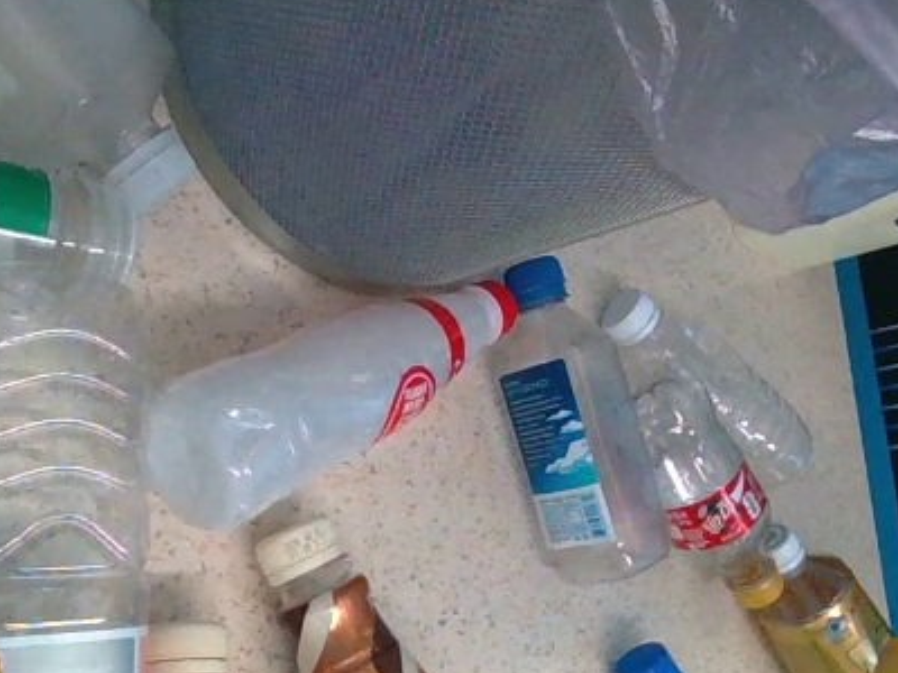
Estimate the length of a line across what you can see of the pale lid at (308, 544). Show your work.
True size: about 3.1 cm
Endpoints: (261, 568), (335, 531)
Size in pixels = sqrt((335 - 261)^2 + (568 - 531)^2) = 83 px
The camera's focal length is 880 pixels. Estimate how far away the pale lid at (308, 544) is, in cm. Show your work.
Depth = focal length * true size / size in pixels = 880 * 3.1 / 83 = 32.9 cm
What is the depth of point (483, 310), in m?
0.418
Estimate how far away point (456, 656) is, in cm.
40.3
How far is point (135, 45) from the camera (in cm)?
30.0
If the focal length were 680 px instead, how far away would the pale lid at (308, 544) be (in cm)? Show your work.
Depth = focal length * true size / size in pixels = 680 * 3.1 / 83 = 25.4 cm
